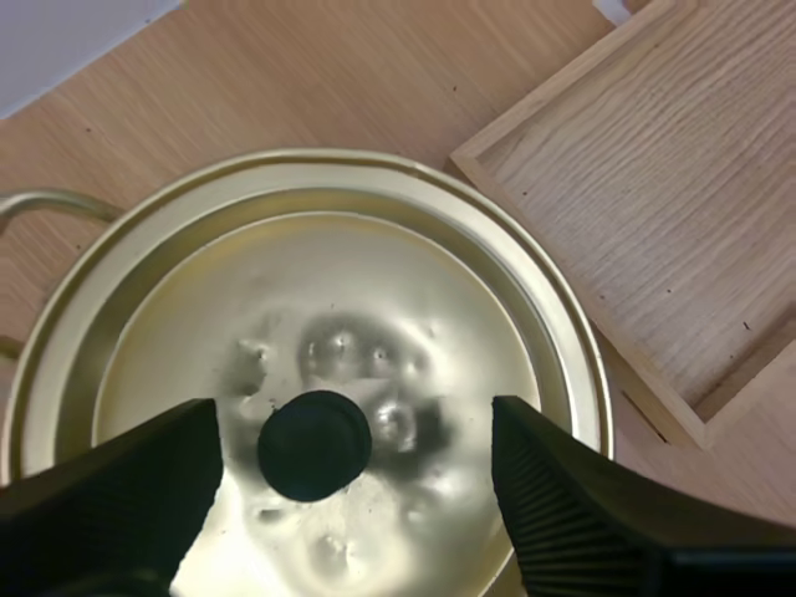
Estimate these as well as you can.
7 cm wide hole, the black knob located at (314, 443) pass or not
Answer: yes
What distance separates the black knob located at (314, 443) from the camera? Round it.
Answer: 4 in or so.
